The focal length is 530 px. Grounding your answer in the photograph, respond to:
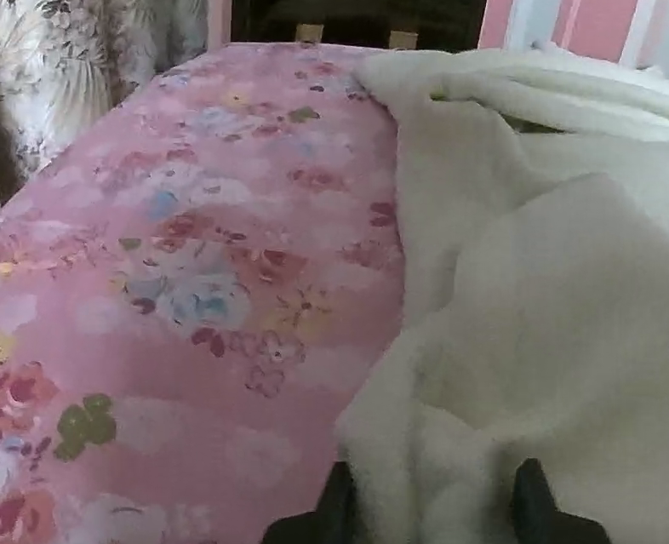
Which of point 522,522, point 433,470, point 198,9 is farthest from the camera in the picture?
point 198,9

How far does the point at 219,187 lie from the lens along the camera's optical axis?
0.982 feet

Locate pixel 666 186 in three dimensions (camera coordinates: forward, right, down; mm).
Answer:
(282, 203, -61)

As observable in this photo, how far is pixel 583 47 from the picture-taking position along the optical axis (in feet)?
2.930

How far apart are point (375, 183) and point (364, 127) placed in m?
0.092

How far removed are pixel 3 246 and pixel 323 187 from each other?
0.189 metres

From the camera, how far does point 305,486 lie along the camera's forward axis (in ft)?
0.505

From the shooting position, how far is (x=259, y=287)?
229mm

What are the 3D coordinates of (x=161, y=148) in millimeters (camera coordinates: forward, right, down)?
(344, -120, -86)

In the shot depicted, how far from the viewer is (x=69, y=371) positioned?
187 millimetres

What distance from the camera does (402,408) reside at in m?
0.129

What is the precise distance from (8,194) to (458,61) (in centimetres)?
45.9

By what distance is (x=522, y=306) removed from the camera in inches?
6.58

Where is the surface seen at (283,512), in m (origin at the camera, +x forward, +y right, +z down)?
(0.146, -0.017, 0.071)

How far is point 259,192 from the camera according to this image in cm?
29.4

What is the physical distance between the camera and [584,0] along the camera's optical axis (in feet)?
2.741

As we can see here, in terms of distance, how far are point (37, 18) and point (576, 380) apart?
1.777 ft

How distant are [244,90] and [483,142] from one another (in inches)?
9.50

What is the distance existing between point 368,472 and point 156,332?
0.405 feet

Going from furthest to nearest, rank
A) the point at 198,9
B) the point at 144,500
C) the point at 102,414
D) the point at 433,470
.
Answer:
the point at 198,9 → the point at 102,414 → the point at 144,500 → the point at 433,470

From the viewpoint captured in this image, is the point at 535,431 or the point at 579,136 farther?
the point at 579,136

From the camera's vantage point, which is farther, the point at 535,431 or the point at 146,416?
the point at 146,416

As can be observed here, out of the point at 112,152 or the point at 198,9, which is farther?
the point at 198,9
